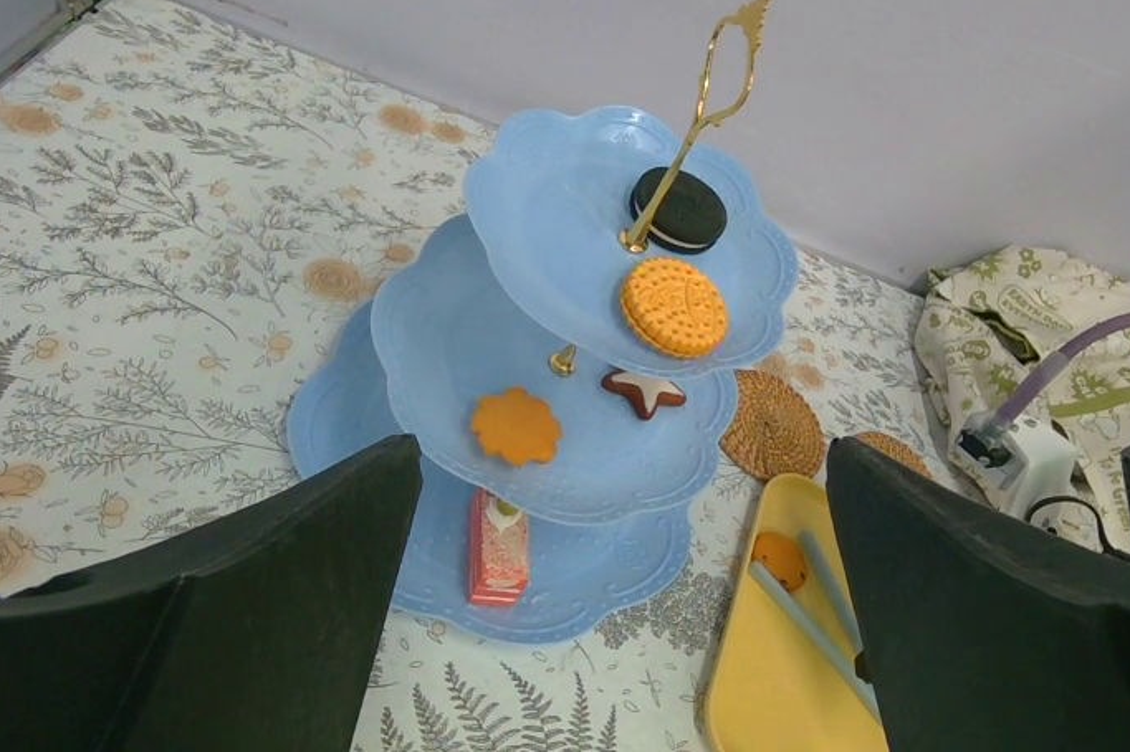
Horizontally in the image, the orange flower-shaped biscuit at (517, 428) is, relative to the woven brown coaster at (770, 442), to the left.
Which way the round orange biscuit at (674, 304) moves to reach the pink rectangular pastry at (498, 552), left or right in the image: left.
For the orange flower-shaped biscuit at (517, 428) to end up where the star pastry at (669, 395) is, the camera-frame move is 7.6 cm right, 1.3 cm up and 6.0 cm forward.
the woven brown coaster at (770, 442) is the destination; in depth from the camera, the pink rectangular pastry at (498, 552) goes farther
